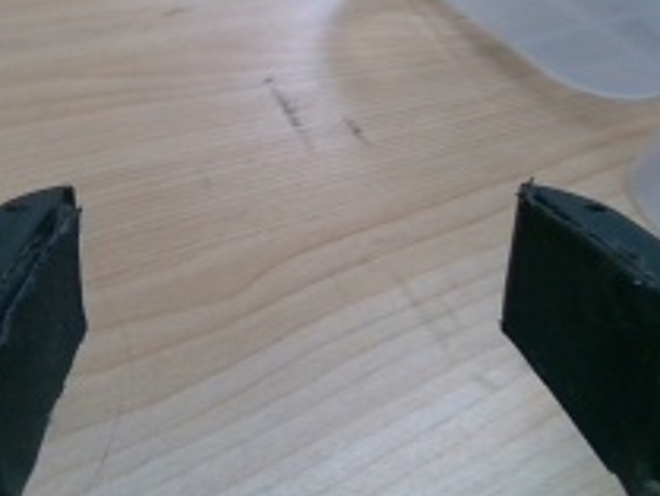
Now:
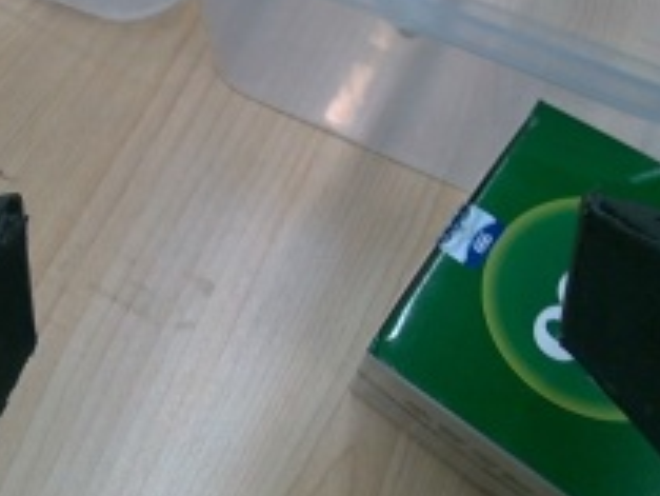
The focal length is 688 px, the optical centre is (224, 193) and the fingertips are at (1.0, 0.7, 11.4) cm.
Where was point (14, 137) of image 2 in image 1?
[387, 114]
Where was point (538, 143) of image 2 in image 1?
out of view
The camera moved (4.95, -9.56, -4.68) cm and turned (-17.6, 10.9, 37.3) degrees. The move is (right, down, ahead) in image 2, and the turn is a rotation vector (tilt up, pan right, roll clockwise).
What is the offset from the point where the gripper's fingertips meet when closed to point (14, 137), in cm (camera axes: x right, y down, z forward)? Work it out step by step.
Match in image 1: (387, 114)
Lens distortion: small
With the camera's turn undone = (387, 114) rotated by (17.6, -10.9, -37.3) degrees = (113, -147)
Parallax in y = -147 − 137 = -284 px
Pixels from centre = -147 − 193 = -340 px
Depth = (focal length × move down − pixels from centre × move ahead) ÷ parallax = (688 × (-9.56) − (-340) × (-4.68)) ÷ (-284) = (-6577.28 − 1591.2) ÷ (-284) = -8168.48 ÷ (-284) = 28.8 cm
Right of the camera = (x − centre x) × depth ÷ focal length = (14 − 224) × 28.8 ÷ 688 = -8.8 cm
Down from the camera = (y − centre y) × depth ÷ focal length = (137 − 193) × 28.8 ÷ 688 = -2.3 cm
From the fingertips = (right, down, depth) − fingertips = (-8.8, -2.3, 28.8) − (1.0, 0.7, 11.4) = (-9.8, -3.0, 17.4) cm
Between the fingers? no
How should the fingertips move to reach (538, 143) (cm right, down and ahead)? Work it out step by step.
Match in image 1: out of view, so can't triangulate
Depth by eye ≈ 18.1 cm
Right of the camera = (x − centre x) × depth ÷ focal length = (538 − 224) × 18.1 ÷ 688 = 8.3 cm
Down from the camera = (y − centre y) × depth ÷ focal length = (143 − 193) × 18.1 ÷ 688 = -1.3 cm
From the fingertips = (right, down, depth) − fingertips = (8.3, -1.3, 18.1) − (1.0, 0.7, 11.4) = (7.3, -2.0, 6.7) cm
Between the fingers? no
